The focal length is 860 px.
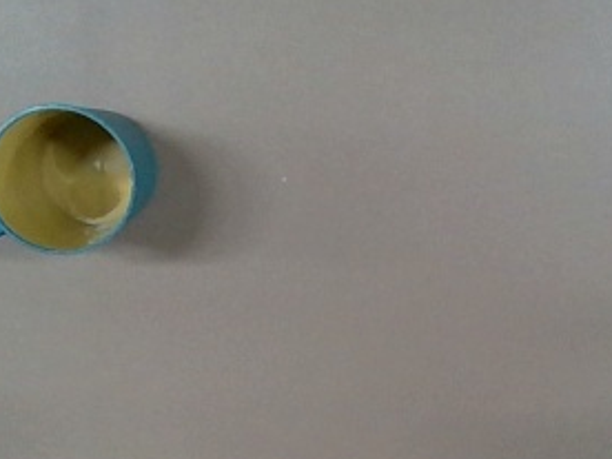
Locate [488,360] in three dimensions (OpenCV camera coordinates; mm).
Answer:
(126, 90, 580)

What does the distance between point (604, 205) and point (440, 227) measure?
109 millimetres

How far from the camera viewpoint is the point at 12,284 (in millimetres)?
580

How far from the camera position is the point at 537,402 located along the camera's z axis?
58.3 centimetres

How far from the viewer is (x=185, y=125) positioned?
0.563 metres

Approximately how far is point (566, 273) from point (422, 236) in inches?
3.96

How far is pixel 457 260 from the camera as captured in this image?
0.571 meters

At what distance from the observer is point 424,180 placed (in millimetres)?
564

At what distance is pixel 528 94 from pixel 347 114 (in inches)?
4.59

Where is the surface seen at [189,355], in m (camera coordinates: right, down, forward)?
(-0.079, 0.087, 0.584)

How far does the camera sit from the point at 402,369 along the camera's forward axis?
22.90 inches

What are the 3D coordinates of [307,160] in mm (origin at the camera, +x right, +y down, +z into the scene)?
(1, -43, 564)

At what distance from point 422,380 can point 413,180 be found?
13.6cm

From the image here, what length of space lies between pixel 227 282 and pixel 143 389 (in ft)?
0.315

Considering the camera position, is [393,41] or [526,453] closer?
[393,41]

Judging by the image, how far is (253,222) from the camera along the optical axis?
1.870ft

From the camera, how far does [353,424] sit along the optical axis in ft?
1.930

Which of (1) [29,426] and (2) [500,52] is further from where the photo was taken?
(1) [29,426]

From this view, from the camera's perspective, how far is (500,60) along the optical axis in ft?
1.811

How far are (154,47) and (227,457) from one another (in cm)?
27.9

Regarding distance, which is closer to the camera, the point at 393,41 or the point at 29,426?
the point at 393,41
